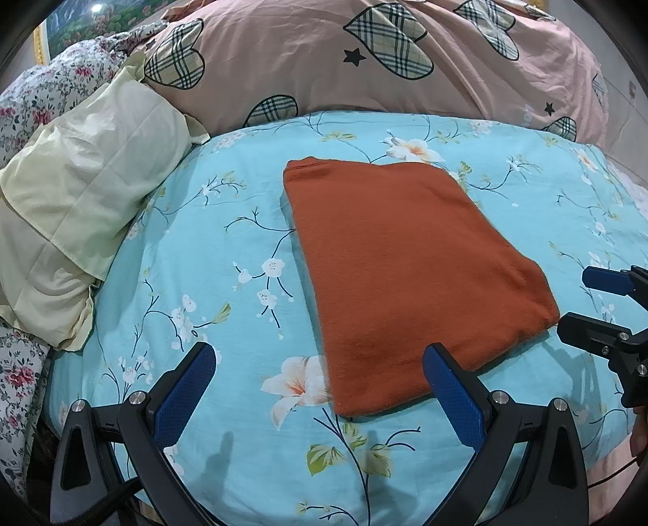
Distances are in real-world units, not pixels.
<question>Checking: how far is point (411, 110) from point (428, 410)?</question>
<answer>~58.0 cm</answer>
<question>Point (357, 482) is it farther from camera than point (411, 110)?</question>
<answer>no</answer>
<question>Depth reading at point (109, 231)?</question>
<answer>~30.5 cm</answer>
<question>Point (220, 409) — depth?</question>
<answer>~18.4 cm</answer>
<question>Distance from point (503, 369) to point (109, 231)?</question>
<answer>~56.0 cm</answer>
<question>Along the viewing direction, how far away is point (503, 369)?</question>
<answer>~17.2 cm</answer>
